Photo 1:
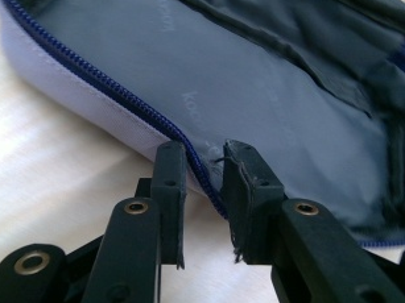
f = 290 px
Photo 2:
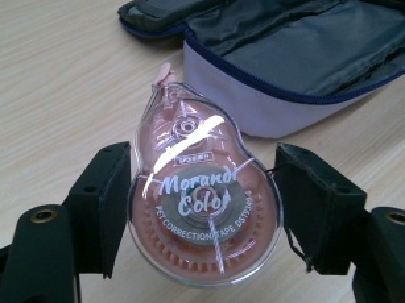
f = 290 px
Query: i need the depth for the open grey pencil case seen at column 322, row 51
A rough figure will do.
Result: 10 inches
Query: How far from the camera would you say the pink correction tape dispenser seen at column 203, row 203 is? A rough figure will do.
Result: 3 inches
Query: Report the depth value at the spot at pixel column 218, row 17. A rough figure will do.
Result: 10 inches
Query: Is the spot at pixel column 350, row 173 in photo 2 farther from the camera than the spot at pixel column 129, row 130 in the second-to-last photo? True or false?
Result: true
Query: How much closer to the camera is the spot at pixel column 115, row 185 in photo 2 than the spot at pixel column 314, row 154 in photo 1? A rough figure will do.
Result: 4 inches
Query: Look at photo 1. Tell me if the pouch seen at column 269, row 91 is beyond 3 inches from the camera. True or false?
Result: true
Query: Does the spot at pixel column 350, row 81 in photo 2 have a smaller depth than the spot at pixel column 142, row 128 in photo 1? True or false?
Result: false
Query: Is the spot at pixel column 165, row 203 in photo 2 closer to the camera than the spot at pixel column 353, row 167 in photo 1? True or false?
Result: true
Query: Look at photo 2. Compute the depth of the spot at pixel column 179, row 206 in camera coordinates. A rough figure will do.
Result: 3 inches
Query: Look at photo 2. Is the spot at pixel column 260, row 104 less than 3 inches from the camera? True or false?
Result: false
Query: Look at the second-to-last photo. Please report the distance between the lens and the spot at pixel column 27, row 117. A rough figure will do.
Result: 5 inches
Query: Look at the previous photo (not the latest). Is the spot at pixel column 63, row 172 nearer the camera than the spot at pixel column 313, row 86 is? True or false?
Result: true
